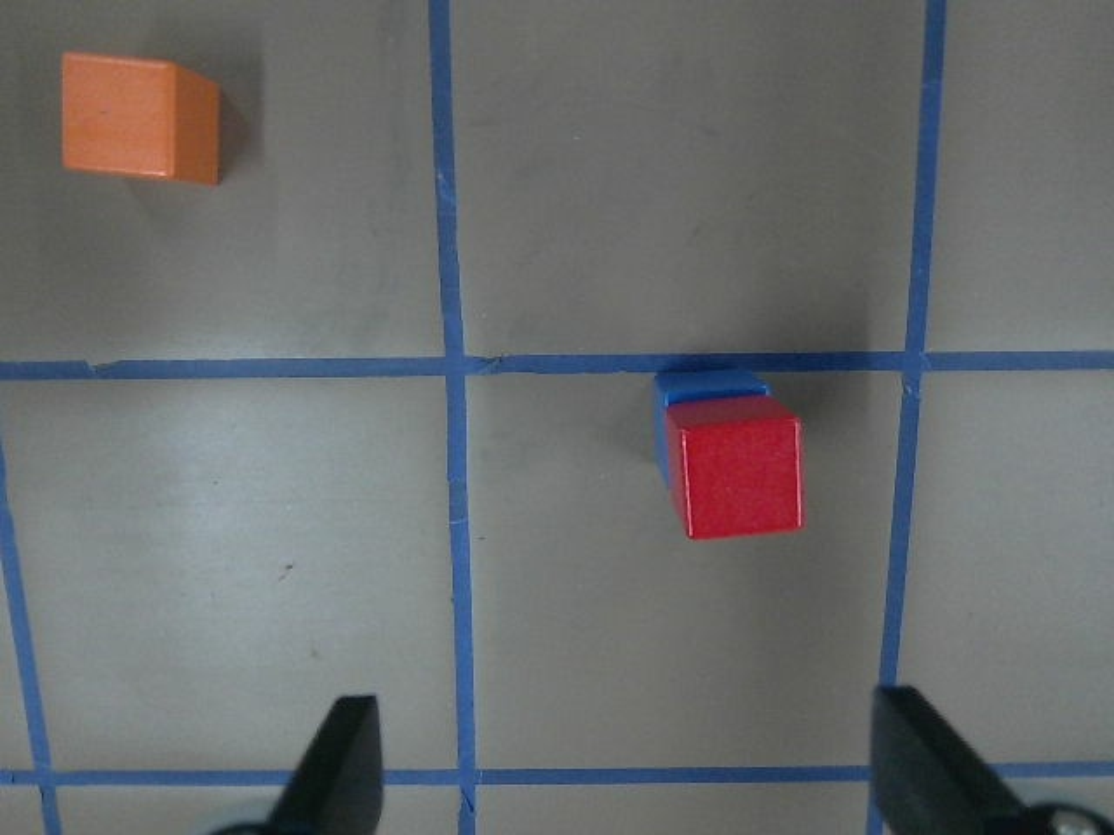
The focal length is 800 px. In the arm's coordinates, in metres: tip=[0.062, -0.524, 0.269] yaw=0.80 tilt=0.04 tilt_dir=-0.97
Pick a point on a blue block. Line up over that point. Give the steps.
Blue block: at (705, 385)
Spot straight below the gripper: (589, 459)
Offset right in the picture ≈ 0.055 m
Offset up in the picture ≈ 0.042 m
Picture right, in the arm's axes = (cos(yaw), sin(yaw)) = (cos(0.80), sin(0.80)) = (0.697, 0.717)
Picture up, in the arm's axes = (-sin(yaw), cos(yaw)) = (-0.717, 0.697)
Move = offset right × picture right + offset up × picture up = 0.055 × (0.697, 0.717) + 0.042 × (-0.717, 0.697) = (0.008, 0.069) m
New position = tip + move = (0.062, -0.524) + (0.008, 0.069) = (0.070, -0.455) m
Length of the move = √(0.008² + 0.069²) = 0.069 m
Lined up already (within 0.02 m)? 0.069 ≥ 0.02, so no
